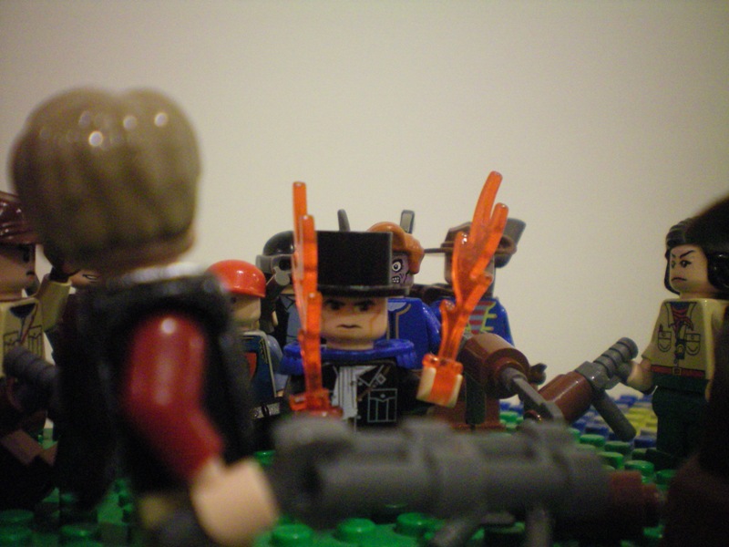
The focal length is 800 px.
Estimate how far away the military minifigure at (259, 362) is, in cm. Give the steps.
Edges: (219, 261), (269, 447)
Actual size ~ 3.6 cm
Size in pixels = sqrt((269 - 219)**2 + (447 - 261)**2) = 193 px
Distance = focal length * actual size / size in pixels = 800 * 3.6 / 193 = 14.9 cm
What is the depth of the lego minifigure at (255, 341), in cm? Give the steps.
Edges: (217, 262), (267, 447)
Actual size ~ 3.6 cm
Size in pixels = sqrt((267 - 217)**2 + (447 - 262)**2) = 192 px
Distance = focal length * actual size / size in pixels = 800 * 3.6 / 192 = 15.0 cm
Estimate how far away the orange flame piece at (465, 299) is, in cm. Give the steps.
Edges: (497, 172), (434, 405)
Actual size ~ 3.1 cm
Size in pixels = sqrt((497 - 434)**2 + (405 - 172)**2) = 241 px
Distance = focal length * actual size / size in pixels = 800 * 3.1 / 241 = 10.3 cm
